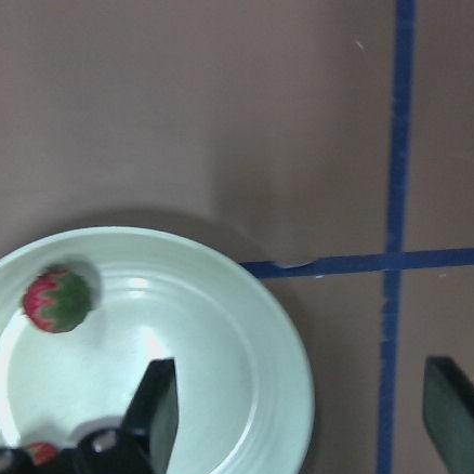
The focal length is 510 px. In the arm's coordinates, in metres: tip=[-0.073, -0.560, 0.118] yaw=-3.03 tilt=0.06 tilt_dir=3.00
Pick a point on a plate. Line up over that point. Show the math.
Plate: at (9, 383)
Going straight down, the gripper lands at: (277, 282)
Offset right in the image ≈ -0.145 m
Offset up in the image ≈ -0.049 m
Image right, in the arm's axes = (cos(yaw), sin(yaw)) = (cos(-3.03), sin(-3.03)) = (-0.994, -0.111)
Image up, in the arm's axes = (-sin(yaw), cos(yaw)) = (0.111, -0.994)
Move = offset right · image right + offset up · image up = -0.145 · (-0.994, -0.111) + (-0.049) · (0.111, -0.994) = (0.139, 0.065) m
New position = tip + move = (-0.073, -0.560) + (0.139, 0.065) = (0.066, -0.495) m
Distance to move = √(0.139² + 0.065²) = 0.153 m
Lined up before the move (within 0.02 m)? 0.153 ≥ 0.02, so no
